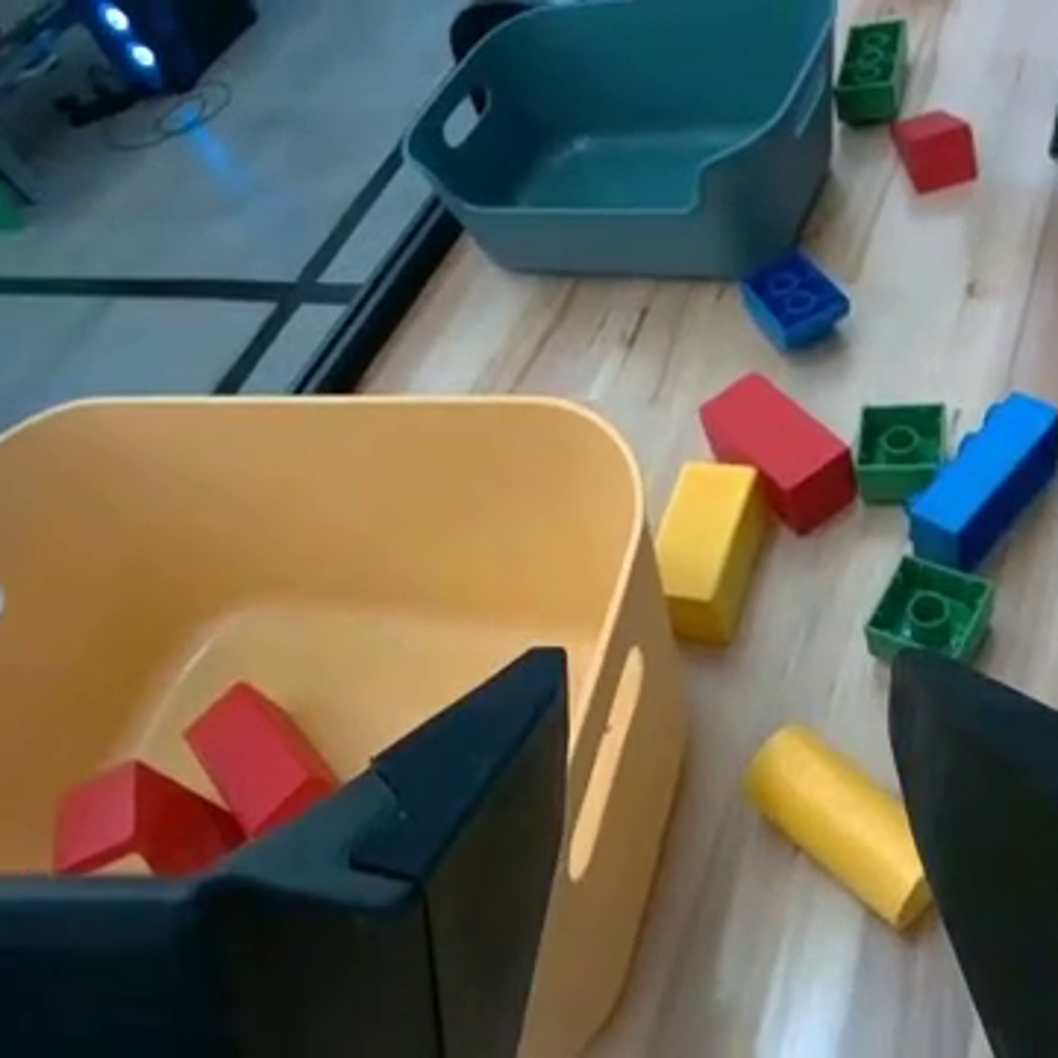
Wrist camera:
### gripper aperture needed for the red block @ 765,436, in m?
0.031 meters

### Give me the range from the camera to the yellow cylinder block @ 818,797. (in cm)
28.5 centimeters

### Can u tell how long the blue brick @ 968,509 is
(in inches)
2.8 inches

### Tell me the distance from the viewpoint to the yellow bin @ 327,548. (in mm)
376 millimeters

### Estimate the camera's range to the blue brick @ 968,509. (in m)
0.322 meters

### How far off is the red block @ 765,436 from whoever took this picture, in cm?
37.3 centimeters

